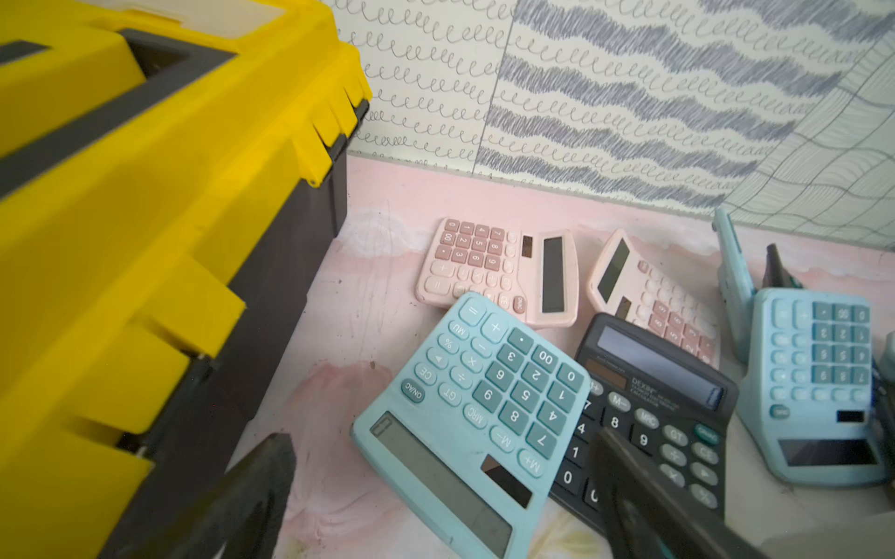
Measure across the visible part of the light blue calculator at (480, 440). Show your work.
Physical size ≈ 14.8 cm
Edge pixels: (417, 515), (558, 349)
Size in the image = √((558 − 417)² + (515 − 349)²) = 218 px
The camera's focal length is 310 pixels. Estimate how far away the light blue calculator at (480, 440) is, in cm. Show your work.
Depth = focal length × physical size / size in the image = 310 × 14.8 / 218 = 21.0 cm
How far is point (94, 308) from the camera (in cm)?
8.5
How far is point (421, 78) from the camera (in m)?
0.396
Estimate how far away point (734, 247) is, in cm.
29.5
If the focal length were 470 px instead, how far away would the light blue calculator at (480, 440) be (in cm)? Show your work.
Depth = focal length × physical size / size in the image = 470 × 14.8 / 218 = 31.9 cm
